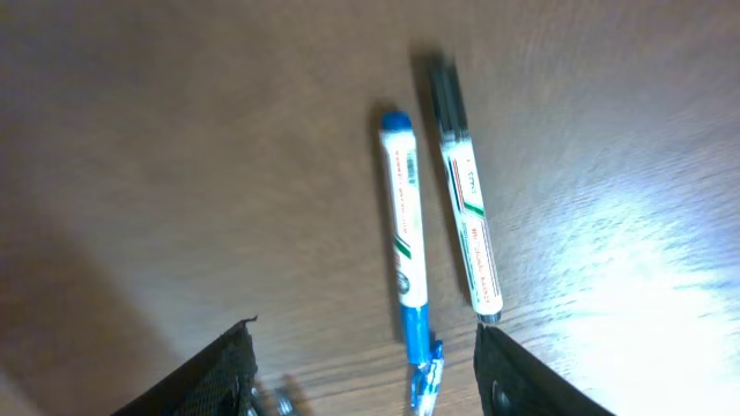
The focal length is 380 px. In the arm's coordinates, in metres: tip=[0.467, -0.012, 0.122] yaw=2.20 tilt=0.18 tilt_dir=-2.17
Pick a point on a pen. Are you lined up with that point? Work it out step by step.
Pen: pixel (456, 143)
Going straight down, the gripper lands at: (381, 213)
Gap right in the picture ≈ 0.037 m
Gap up in the picture ≈ 0.041 m
Picture right, in the arm's axes = (cos(yaw), sin(yaw)) = (cos(2.20), sin(2.20)) = (-0.589, 0.808)
Picture up, in the arm's axes = (-sin(yaw), cos(yaw)) = (-0.808, -0.589)
Move = gap right × picture right + gap up × picture up = 0.037 × (-0.589, 0.808) + 0.041 × (-0.808, -0.589) = (-0.055, 0.006) m
New position = tip + move = (0.467, -0.012) + (-0.055, 0.006) = (0.412, -0.006) m
Length of the move = √((-0.055)² + 0.006²) = 0.055 m
Lined up (within 0.02 m)? 0.055 ≥ 0.02, so no
